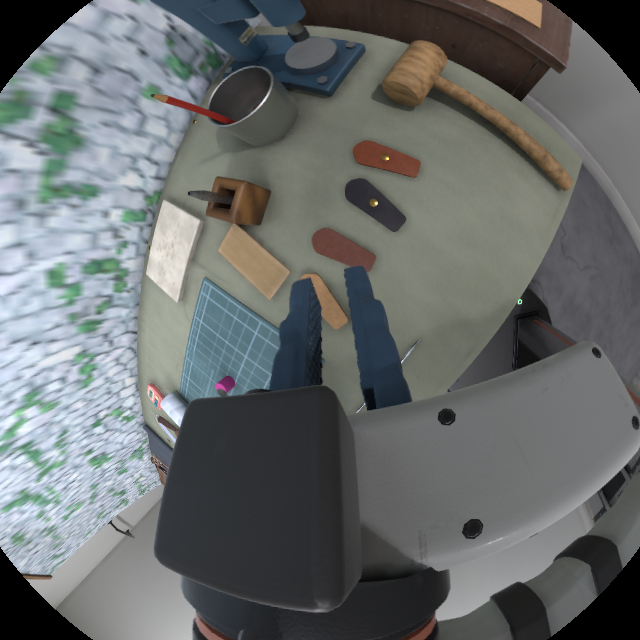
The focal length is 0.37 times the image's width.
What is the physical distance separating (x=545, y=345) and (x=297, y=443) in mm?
739

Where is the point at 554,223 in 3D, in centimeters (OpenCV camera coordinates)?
(28.5, -11.7, 16.8)

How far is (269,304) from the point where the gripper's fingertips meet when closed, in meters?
0.191

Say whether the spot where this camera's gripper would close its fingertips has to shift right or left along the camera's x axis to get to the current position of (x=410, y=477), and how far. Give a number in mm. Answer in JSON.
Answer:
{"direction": "right", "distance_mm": 20}

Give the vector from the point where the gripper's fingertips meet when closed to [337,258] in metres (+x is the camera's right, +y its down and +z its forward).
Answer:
(0.022, -0.054, 0.129)

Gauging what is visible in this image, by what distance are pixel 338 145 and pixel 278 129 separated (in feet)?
0.249

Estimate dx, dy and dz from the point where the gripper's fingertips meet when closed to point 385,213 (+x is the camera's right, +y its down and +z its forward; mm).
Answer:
(73, -100, 98)

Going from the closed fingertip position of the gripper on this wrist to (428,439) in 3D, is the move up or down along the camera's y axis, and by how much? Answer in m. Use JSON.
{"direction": "down", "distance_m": 0.042}

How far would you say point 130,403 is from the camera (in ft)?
1.720

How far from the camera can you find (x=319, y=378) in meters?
0.098

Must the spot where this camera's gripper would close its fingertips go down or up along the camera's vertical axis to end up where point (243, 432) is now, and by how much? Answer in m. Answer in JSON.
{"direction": "down", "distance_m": 0.034}

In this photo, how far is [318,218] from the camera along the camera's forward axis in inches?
10.28

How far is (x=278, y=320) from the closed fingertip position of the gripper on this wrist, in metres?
0.190

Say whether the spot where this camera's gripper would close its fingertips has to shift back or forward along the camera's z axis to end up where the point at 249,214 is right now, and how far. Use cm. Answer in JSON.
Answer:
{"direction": "forward", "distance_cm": 11.2}

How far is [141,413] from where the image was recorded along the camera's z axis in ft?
1.930

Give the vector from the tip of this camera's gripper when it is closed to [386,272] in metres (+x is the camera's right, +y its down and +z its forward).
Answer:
(0.077, -0.038, 0.122)

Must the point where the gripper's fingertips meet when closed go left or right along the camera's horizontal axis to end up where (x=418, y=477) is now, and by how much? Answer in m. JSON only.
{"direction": "right", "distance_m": 0.021}

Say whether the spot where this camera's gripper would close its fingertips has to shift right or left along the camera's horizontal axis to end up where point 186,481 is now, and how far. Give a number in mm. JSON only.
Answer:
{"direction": "left", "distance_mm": 20}

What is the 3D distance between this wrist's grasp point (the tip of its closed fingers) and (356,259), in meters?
0.140

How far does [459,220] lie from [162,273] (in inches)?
17.78
